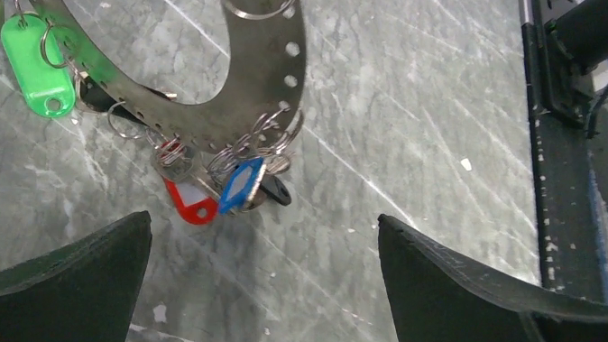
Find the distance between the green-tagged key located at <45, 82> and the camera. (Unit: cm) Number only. 18.4
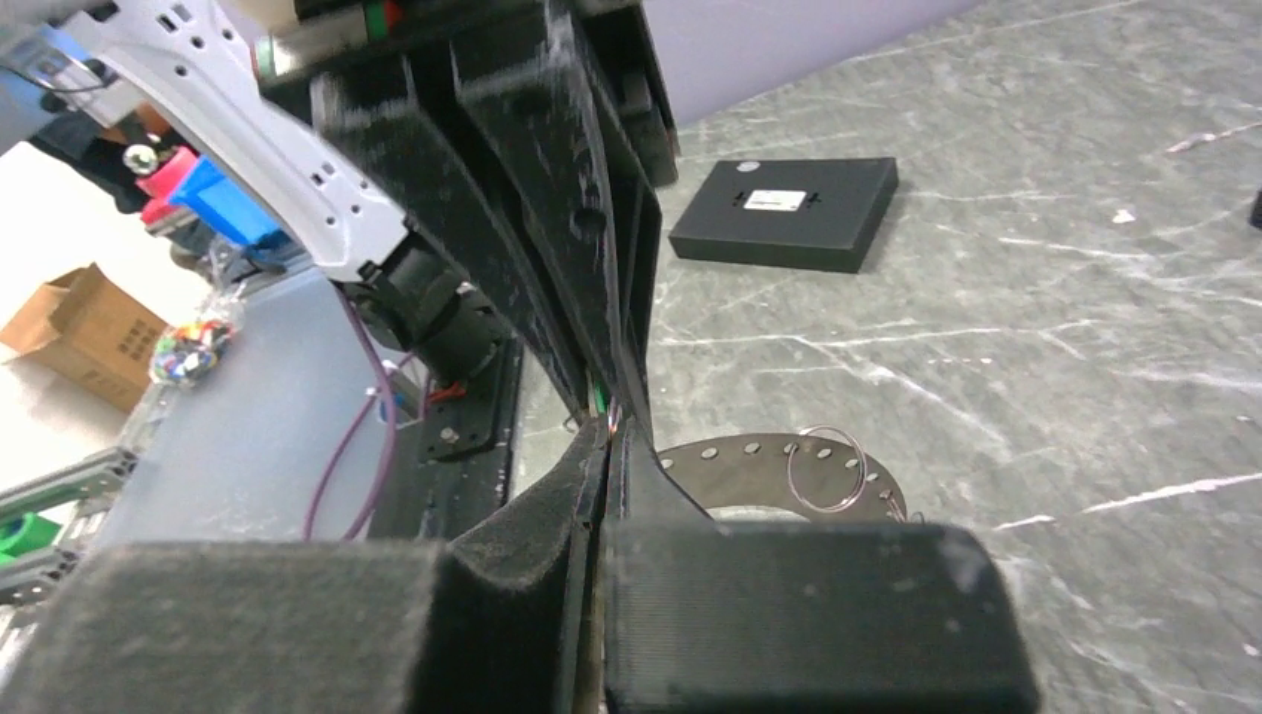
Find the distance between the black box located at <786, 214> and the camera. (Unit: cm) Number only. 49.9
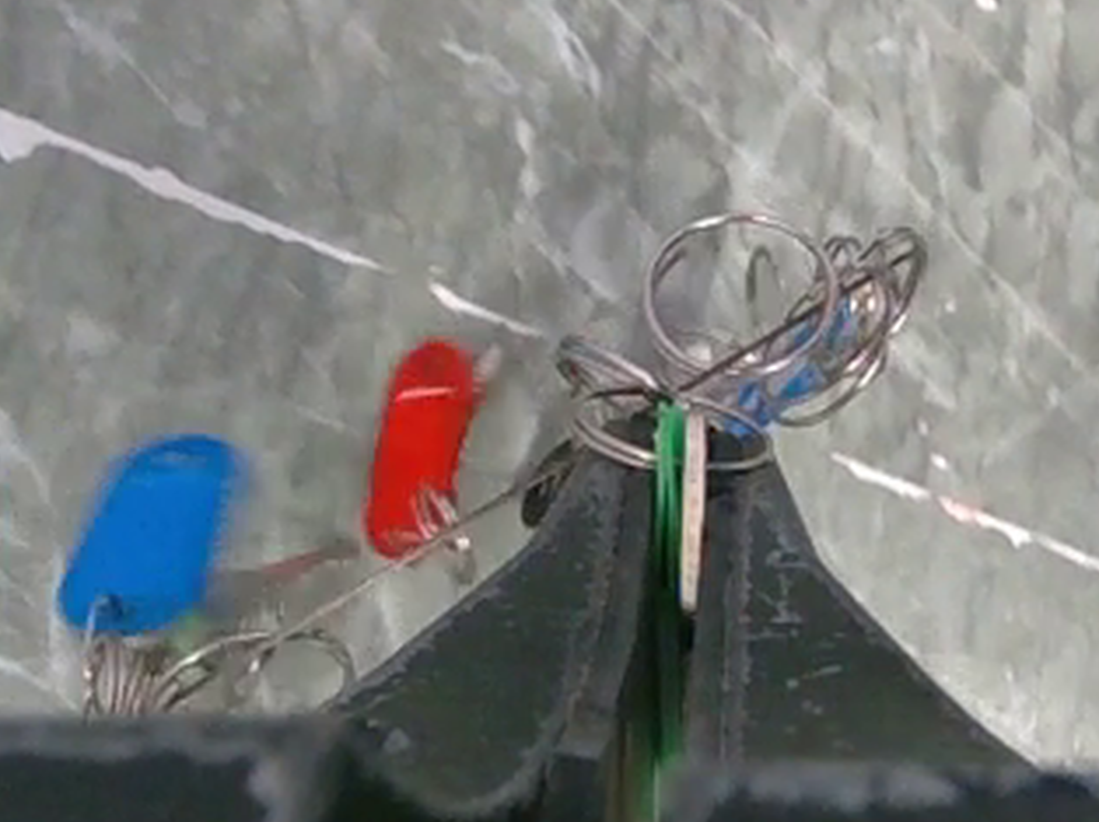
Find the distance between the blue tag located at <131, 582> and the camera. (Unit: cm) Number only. 31.8
